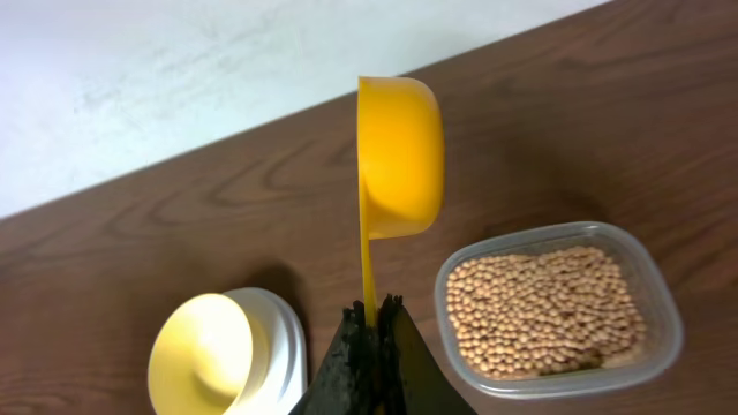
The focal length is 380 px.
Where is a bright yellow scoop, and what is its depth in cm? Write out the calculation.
Position in the image: (400, 130)
Edge pixels: (360, 201), (441, 201)
Apparent size = 441 - 360 = 81 px
Physical size ≈ 2.5 cm
Distance from the camera = focal length · physical size / apparent size = 380 · 2.5 / 81 = 11.7 cm
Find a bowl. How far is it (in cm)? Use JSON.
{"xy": [544, 240], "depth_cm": 30.3}
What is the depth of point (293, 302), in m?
0.43
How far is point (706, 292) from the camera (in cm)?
30.8
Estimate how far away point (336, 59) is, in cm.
48.9
